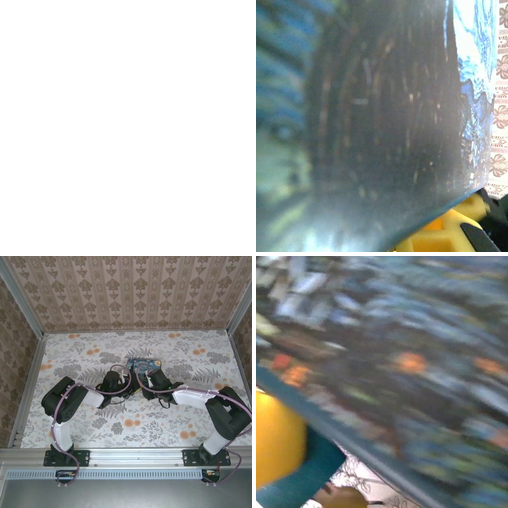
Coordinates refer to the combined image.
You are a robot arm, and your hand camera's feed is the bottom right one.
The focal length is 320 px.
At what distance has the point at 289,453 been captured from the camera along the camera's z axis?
0.073 meters

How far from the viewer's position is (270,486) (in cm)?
7.3

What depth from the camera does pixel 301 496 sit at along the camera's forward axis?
0.077 m

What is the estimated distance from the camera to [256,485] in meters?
0.064

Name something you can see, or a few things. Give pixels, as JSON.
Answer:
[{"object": "box", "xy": [436, 333]}]

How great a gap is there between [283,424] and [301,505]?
23 mm

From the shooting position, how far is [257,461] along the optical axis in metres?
0.064

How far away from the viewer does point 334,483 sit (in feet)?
0.422

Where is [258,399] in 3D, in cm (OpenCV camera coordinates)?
(-2.7, 0.4, 6.6)

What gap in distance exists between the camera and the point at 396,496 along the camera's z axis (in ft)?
0.412

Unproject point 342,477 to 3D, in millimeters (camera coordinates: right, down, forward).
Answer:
(-17, 40, 129)

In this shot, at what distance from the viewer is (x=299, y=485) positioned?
0.076 m
